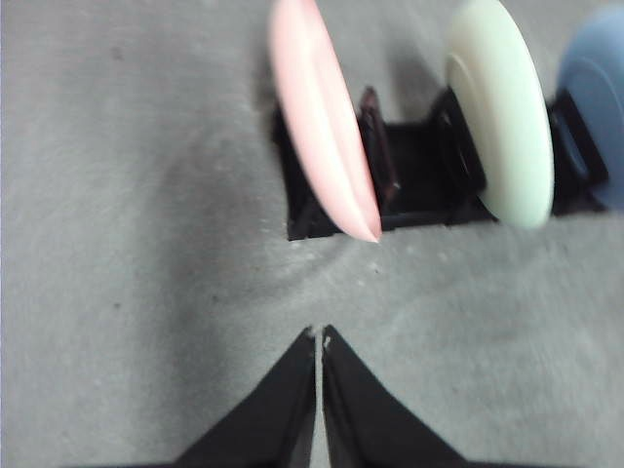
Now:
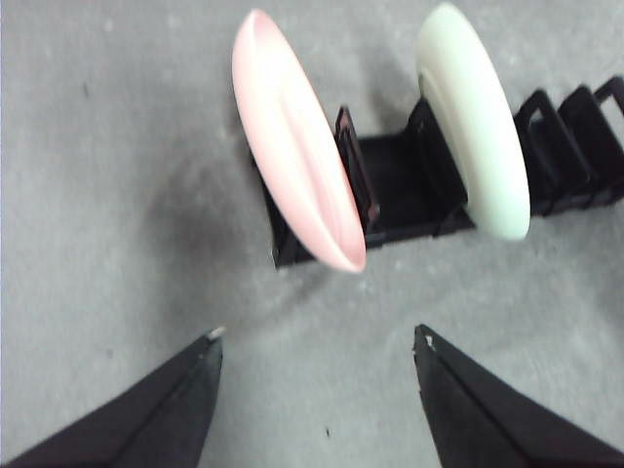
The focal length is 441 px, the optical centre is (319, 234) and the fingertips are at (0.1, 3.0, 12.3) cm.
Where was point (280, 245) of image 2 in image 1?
[294, 217]
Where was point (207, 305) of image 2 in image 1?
[217, 269]
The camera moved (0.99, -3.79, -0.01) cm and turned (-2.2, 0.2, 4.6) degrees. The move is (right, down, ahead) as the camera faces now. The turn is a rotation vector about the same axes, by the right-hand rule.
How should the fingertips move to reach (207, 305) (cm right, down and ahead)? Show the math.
Same point in image 1: (217, 269)
Lens distortion: small
With the camera's turn undone = (217, 269) rotated by (2.2, -0.2, -4.6) degrees = (218, 260)
Shift in y = 260 − 305 = -45 px
Pixels from centre = 260 − 234 = 26 px
Depth = (focal length × move down − pixels from centre × move ahead) / shift = (441 × (-3.79) − 26 × (-0.01)) / (-45) = (-1671.39 − (-0.26)) / (-45) = -1671.13 / (-45) = 37.1 cm
Right of the camera = (x − centre x) × depth / focal length = (207 − 319) × 37.1 / 441 = -9.4 cm
Down from the camera = (y − centre y) × depth / focal length = (305 − 234) × 37.1 / 441 = 6.0 cm
From the fingertips = (right, down, depth) − fingertips = (-9.4, 6.0, 37.1) − (0.1, 3.0, 12.3) = (-9.5, 3.0, 24.8) cm
Is that point where the fingertips would close? no
